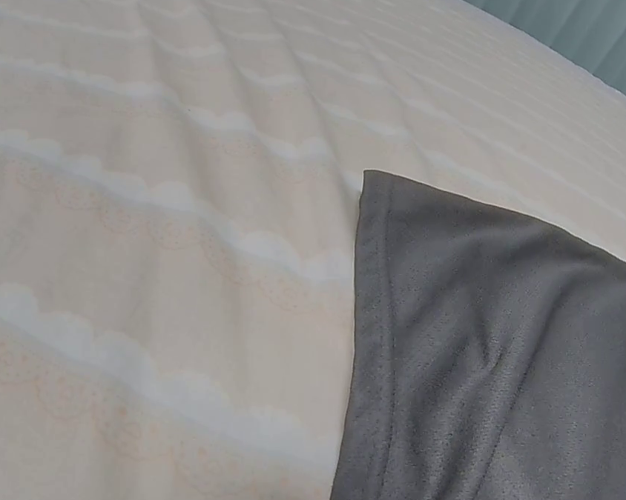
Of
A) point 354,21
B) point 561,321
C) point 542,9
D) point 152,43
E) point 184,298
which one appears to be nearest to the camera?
point 184,298

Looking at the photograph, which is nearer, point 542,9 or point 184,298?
point 184,298

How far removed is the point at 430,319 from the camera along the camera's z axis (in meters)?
0.155

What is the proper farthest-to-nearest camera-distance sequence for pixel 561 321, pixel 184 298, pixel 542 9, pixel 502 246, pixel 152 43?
pixel 542 9
pixel 152 43
pixel 502 246
pixel 561 321
pixel 184 298

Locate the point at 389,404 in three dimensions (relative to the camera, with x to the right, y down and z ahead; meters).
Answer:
(0.025, 0.054, 0.125)

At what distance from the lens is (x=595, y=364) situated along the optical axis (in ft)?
0.532

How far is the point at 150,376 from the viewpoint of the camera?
13.1 centimetres

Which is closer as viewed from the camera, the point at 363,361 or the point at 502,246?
the point at 363,361

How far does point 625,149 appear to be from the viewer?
50.2cm

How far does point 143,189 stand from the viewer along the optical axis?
0.191 m

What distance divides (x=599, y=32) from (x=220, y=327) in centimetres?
167.7

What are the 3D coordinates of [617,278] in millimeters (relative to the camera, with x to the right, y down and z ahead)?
(221, 13, 226)

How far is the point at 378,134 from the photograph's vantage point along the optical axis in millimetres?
275

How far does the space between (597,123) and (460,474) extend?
0.671 m

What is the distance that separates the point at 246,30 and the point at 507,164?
271 mm

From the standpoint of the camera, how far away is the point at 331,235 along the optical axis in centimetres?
19.4

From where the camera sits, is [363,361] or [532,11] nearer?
[363,361]

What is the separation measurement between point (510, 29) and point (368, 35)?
0.741 meters

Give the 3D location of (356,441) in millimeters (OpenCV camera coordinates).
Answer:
(12, 63, 117)

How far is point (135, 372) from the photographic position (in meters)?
0.131

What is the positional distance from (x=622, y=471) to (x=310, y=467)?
147 mm

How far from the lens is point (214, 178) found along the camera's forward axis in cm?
20.5

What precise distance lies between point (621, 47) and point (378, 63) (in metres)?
1.426
